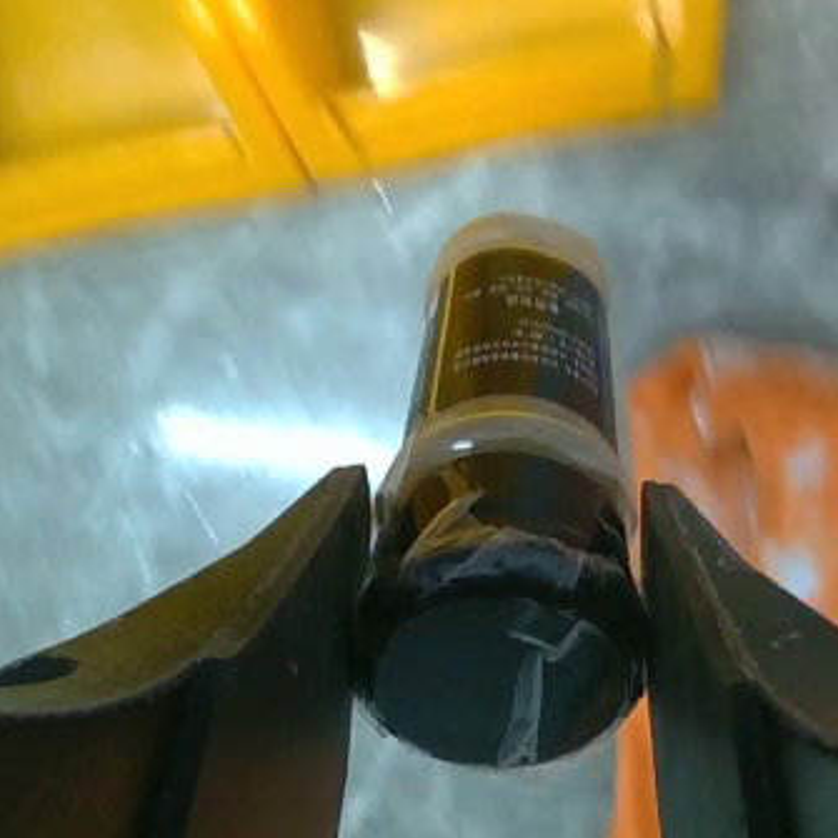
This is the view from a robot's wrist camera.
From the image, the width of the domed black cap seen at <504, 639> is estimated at 36 mm.
